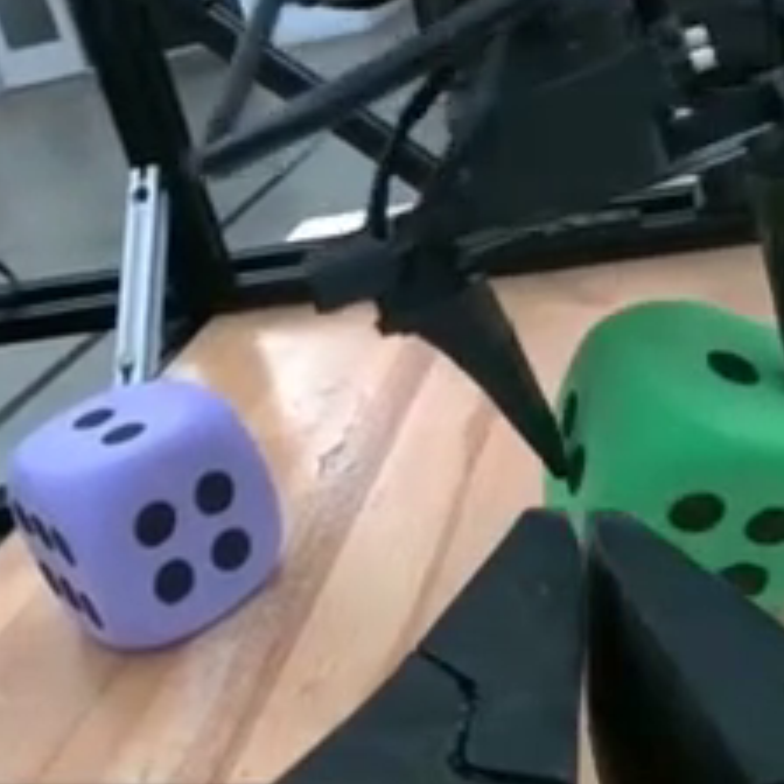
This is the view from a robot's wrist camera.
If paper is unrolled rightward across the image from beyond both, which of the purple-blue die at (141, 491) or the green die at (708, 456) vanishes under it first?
the purple-blue die
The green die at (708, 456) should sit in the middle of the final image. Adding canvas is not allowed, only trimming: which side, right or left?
left
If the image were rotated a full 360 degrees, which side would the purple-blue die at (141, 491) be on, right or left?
left
